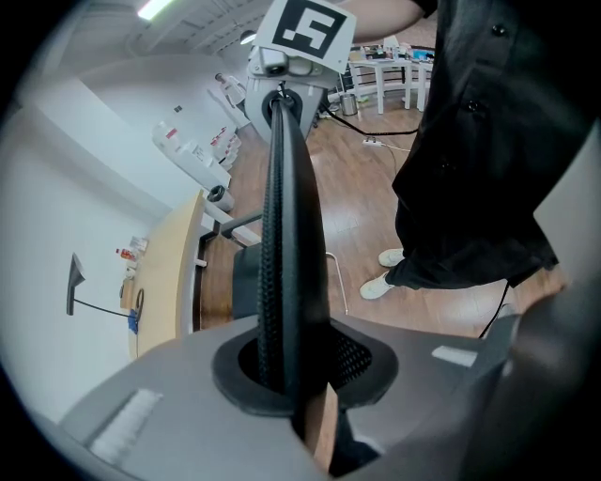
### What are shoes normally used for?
They are worn to protect and cover the feet when walking.

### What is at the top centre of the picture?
It is a white square tag with a black-and-white marker pattern.

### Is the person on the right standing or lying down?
standing

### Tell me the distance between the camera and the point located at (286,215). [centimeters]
6.3 cm

